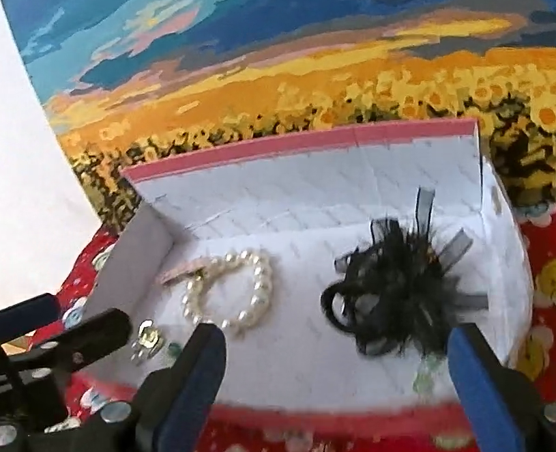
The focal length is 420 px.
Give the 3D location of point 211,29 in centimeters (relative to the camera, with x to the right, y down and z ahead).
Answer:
(-5.0, -13.6, 26.9)

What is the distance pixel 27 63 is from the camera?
13.28 inches

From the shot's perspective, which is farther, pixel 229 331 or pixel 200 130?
pixel 200 130

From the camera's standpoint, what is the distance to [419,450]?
0.607 feet

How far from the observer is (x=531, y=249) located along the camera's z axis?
0.799 ft

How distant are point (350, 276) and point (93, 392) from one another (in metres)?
0.224

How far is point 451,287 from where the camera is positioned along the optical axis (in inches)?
9.67

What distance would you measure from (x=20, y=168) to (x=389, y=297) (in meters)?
0.552

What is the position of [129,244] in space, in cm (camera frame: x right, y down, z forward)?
(-12.7, 1.6, 34.3)

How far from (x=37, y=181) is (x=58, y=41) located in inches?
11.29

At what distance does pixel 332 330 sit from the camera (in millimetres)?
258

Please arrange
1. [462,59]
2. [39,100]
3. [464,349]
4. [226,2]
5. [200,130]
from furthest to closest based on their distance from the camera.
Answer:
[39,100], [200,130], [226,2], [462,59], [464,349]

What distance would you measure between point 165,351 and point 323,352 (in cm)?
12.2

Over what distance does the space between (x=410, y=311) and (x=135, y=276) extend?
23.7 centimetres

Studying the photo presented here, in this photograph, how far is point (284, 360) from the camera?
0.254 m

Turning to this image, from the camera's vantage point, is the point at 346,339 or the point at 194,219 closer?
the point at 346,339

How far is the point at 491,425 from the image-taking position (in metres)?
0.074

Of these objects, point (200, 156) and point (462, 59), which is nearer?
point (462, 59)

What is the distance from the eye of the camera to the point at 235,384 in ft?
0.834

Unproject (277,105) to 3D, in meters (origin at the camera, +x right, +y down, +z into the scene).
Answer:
(-0.002, -0.086, 0.292)

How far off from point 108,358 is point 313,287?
0.566ft

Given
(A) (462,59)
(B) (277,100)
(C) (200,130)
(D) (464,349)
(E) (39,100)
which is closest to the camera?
(D) (464,349)

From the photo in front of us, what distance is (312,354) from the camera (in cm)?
25.0
